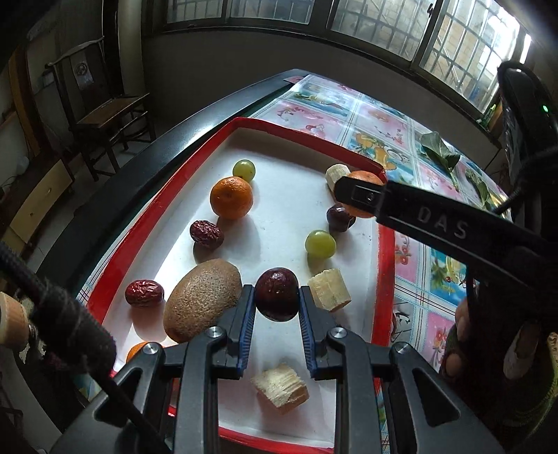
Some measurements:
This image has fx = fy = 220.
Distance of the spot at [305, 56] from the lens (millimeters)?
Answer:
Roughly 895 millimeters
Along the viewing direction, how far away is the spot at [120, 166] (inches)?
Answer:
Roughly 47 inches
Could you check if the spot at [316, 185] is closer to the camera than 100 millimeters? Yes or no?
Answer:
No
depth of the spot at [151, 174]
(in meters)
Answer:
Roughly 0.20 meters
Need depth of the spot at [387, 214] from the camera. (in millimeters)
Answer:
Roughly 81 millimeters
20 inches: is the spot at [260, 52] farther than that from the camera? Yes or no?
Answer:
Yes
